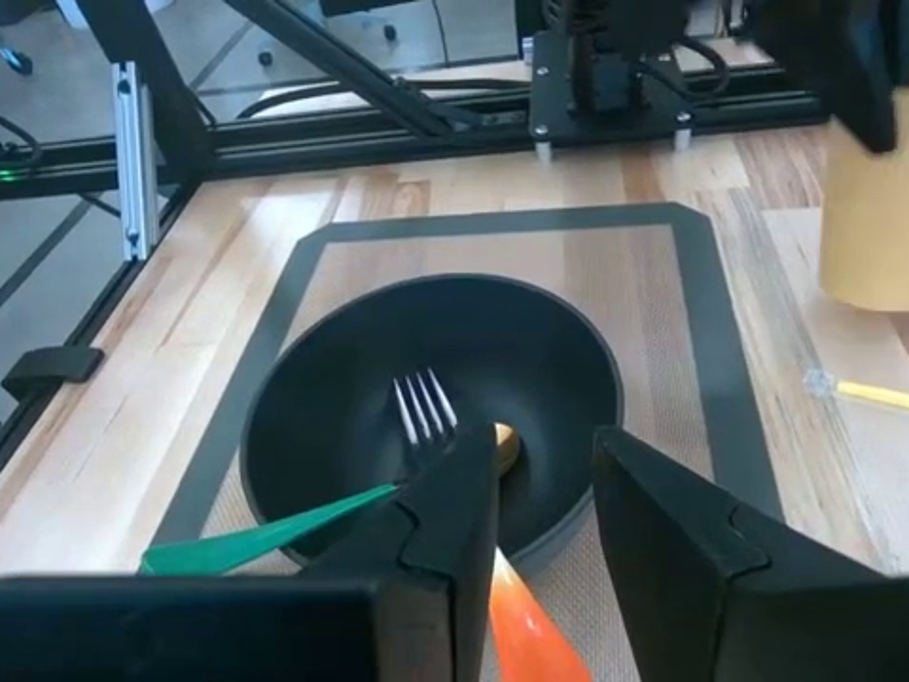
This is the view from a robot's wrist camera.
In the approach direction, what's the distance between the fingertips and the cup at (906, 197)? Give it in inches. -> 7.0 inches.
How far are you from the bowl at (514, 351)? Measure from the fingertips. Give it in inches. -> 7.4 inches.
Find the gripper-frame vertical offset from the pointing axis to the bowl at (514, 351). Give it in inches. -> 2.0 inches down.
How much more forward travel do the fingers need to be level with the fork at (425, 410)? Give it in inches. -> 6.8 inches.
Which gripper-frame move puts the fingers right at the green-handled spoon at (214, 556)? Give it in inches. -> 3.8 inches left, 2.9 inches down, 2.4 inches forward.
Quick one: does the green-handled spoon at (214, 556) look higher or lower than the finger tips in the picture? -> Lower.
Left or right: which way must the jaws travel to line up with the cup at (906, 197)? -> Right.
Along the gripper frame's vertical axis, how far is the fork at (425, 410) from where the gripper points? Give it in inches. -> 3.2 inches down.
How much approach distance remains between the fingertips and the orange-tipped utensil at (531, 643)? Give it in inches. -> 0.8 inches.
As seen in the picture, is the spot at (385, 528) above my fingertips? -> No.
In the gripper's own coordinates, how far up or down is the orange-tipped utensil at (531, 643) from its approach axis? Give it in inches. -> 2.7 inches down.
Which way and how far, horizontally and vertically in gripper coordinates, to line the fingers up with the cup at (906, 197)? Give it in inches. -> 6.8 inches right, 0.9 inches up.
